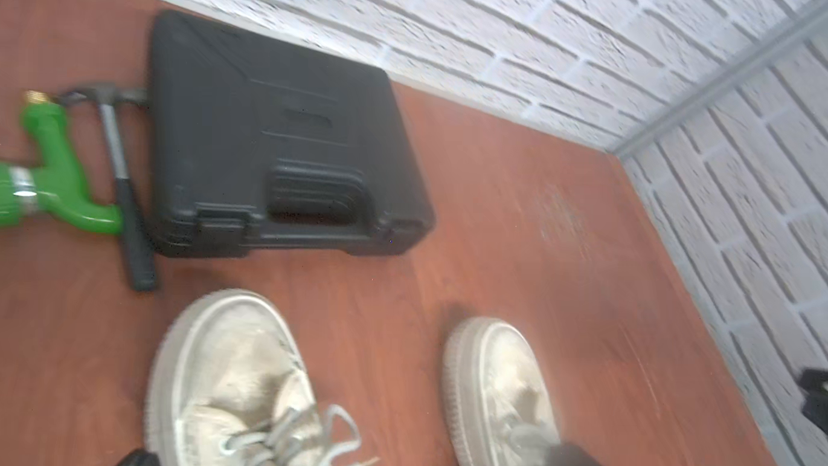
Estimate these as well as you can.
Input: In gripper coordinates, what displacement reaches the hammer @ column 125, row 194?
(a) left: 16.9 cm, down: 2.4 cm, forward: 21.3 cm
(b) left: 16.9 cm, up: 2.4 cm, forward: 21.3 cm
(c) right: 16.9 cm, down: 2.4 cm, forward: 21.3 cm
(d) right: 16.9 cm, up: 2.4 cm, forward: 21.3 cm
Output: (a) left: 16.9 cm, down: 2.4 cm, forward: 21.3 cm
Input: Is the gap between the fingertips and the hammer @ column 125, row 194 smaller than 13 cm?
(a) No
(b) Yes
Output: (a) No
